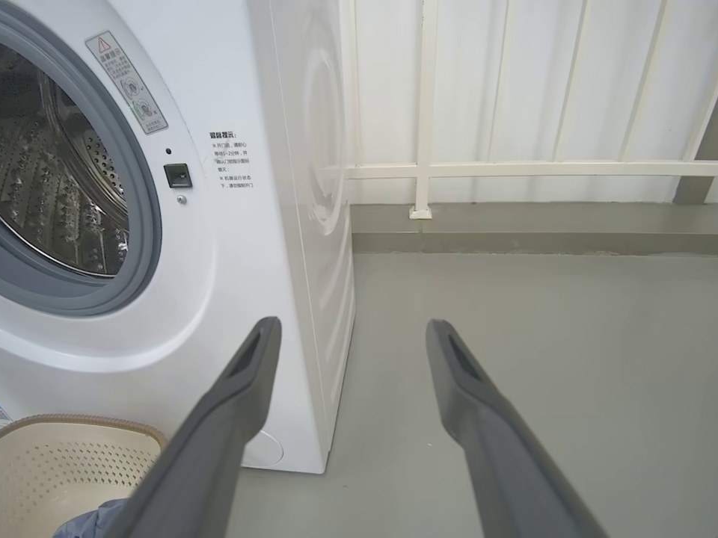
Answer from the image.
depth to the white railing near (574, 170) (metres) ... 1.047
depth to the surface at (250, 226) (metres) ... 0.323
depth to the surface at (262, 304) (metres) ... 0.367
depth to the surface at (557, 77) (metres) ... 0.958
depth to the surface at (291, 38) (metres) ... 0.314
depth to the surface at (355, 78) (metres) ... 0.969
